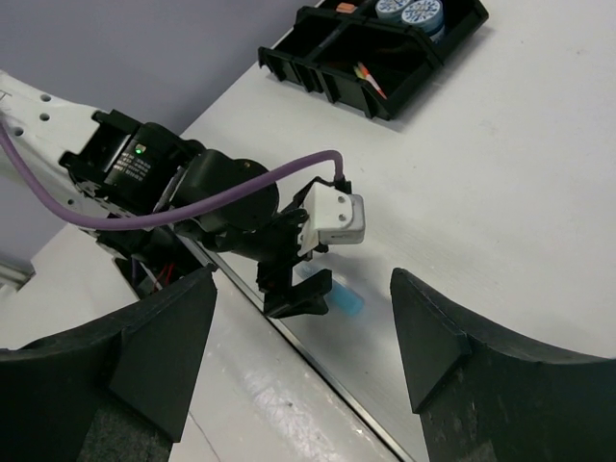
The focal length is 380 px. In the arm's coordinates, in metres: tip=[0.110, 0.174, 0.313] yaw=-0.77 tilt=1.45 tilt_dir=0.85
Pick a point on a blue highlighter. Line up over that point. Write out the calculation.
Blue highlighter: at (343, 297)
Going straight down, the gripper lands at: (428, 394)
Offset right in the picture ~ -0.085 m
Offset up in the picture ~ 0.113 m
Picture right, in the arm's axes = (cos(yaw), sin(yaw)) = (cos(-0.77), sin(-0.77)) = (0.718, -0.696)
Picture up, in the arm's axes = (-sin(yaw), cos(yaw)) = (0.696, 0.718)
Move = offset right * picture right + offset up * picture up = -0.085 * (0.718, -0.696) + 0.113 * (0.696, 0.718) = (0.018, 0.140) m
New position = tip + move = (0.110, 0.174) + (0.018, 0.140) = (0.128, 0.314) m
Distance to move = sqrt(0.018**2 + 0.140**2) = 0.141 m
Lined up before the move (within 0.02 m)? 0.141 >= 0.02, so no
